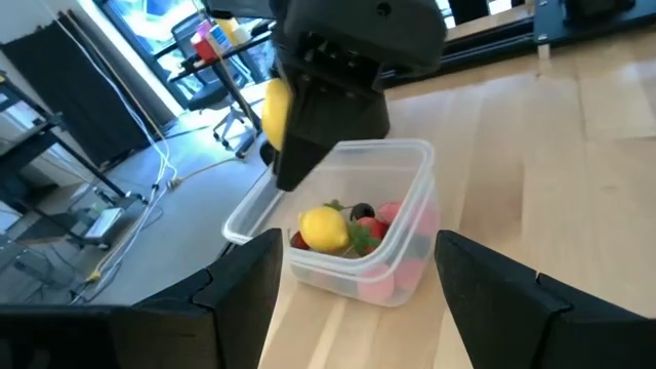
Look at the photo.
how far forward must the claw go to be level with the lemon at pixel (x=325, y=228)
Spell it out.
one hundred fifty-three millimetres
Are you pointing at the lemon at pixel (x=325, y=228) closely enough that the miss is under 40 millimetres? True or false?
false
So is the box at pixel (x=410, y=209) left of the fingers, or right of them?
right
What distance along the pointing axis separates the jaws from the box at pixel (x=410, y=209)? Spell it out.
one hundred seventeen millimetres
